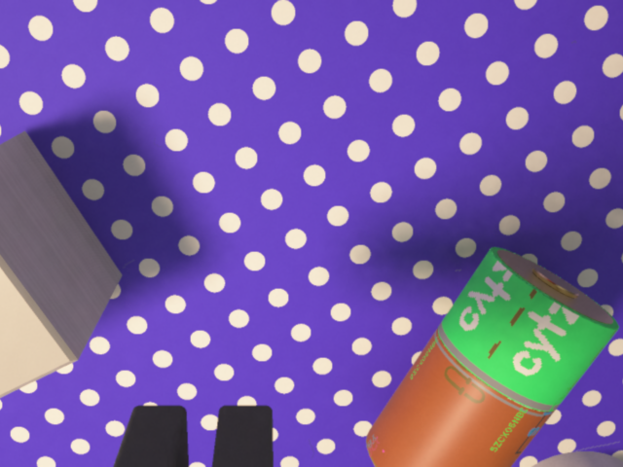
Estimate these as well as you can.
Q1. Compare the depth of the spot at pixel x=255, y=393 and the spot at pixel x=548, y=5. Which is farther?
A1. the spot at pixel x=255, y=393

Q2. What's the distance to the battery at x=492, y=369 from the camera position?
A2. around 143 millimeters

Q3. What's the distance between the battery at x=492, y=369 and the spot at pixel x=74, y=275?
A3. around 95 millimeters

Q4. depth from camera for the spot at pixel x=74, y=275
A4. around 136 millimeters

Q5. I want to know how far the spot at pixel x=255, y=393 is from the spot at pixel x=426, y=240.
A5. around 64 millimeters

Q6. Length of the straight line joining the spot at pixel x=462, y=23 and the spot at pixel x=211, y=431?
A6. around 128 millimeters

Q7. Which is the more faraway one, the spot at pixel x=426, y=240 or the spot at pixel x=312, y=4?
A7. the spot at pixel x=426, y=240

